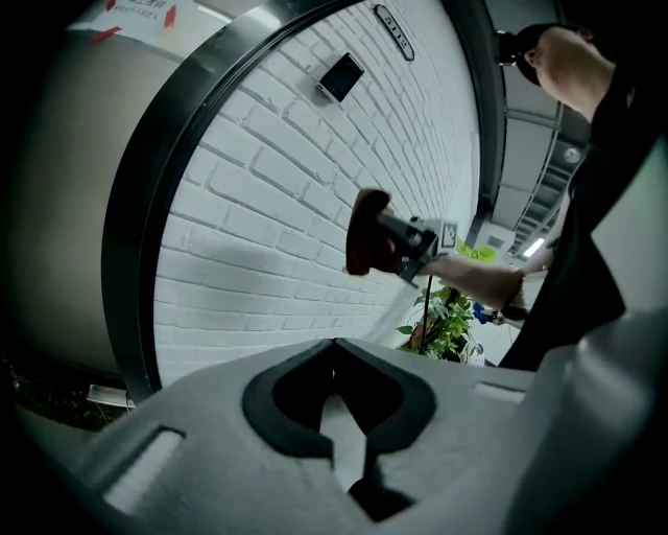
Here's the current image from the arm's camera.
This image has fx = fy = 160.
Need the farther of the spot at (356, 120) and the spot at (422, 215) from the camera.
The spot at (422, 215)

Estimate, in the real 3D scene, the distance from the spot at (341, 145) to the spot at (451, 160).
~42.8 inches

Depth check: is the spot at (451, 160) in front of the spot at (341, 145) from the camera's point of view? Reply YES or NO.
NO

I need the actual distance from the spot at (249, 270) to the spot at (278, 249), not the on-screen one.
~3.2 inches

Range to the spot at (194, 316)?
~11.2 inches

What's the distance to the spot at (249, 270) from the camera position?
~13.4 inches

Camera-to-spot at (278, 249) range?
~14.4 inches

